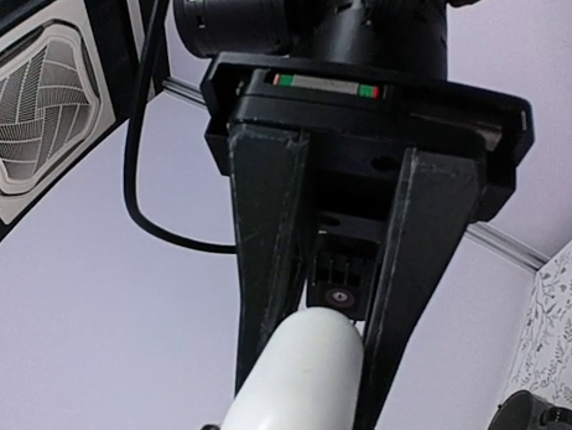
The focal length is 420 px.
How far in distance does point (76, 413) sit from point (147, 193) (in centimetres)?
42.9

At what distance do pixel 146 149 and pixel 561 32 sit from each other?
79.2 centimetres

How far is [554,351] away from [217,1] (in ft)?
1.990

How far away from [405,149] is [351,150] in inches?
0.56

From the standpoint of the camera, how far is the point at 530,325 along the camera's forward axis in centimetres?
63.1

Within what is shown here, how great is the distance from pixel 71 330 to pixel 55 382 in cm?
9.5

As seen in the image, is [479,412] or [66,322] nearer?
[479,412]

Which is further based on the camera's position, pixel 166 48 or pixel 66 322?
pixel 166 48

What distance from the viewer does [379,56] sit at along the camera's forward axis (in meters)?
0.129

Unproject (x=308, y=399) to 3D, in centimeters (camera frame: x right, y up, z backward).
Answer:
(0.4, -3.3, -7.0)

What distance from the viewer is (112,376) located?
60.6 centimetres

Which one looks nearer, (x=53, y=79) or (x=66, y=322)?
(x=66, y=322)

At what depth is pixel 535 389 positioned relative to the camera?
49.6 centimetres

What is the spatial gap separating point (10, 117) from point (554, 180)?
2.084m

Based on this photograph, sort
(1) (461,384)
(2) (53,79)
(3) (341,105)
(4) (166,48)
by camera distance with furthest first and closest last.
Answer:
(2) (53,79), (4) (166,48), (1) (461,384), (3) (341,105)

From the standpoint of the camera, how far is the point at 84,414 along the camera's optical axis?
565 mm

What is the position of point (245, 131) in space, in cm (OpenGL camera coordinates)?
(-1.0, 2.2, -10.8)

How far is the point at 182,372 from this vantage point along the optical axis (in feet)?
2.037

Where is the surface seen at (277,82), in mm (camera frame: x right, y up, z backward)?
(-2, 38, -116)

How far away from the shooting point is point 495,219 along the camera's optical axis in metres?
0.761

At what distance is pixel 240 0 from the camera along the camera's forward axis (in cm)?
17.0

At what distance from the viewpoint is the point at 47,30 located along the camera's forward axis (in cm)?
162.1

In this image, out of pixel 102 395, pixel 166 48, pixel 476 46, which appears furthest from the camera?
pixel 166 48
